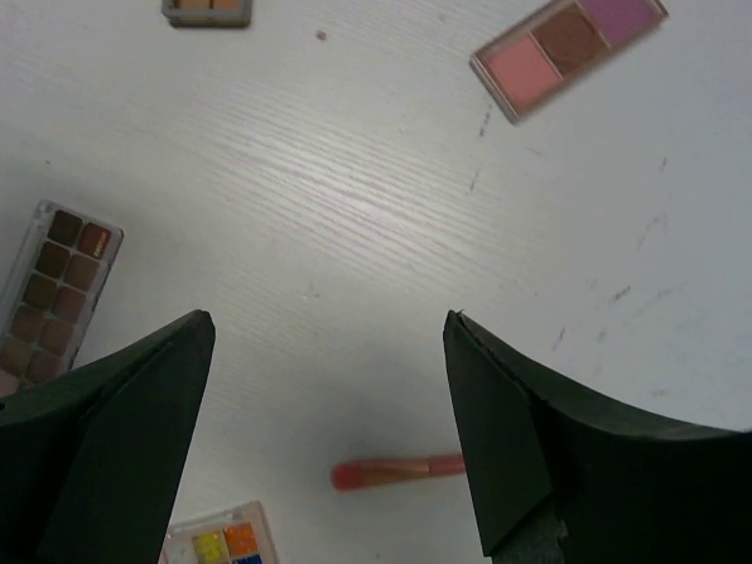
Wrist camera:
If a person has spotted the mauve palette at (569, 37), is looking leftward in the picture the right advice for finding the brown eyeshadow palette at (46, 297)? yes
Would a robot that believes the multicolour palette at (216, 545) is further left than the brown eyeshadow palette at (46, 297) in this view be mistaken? yes
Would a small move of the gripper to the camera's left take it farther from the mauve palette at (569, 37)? yes
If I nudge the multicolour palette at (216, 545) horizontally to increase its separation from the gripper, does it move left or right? left
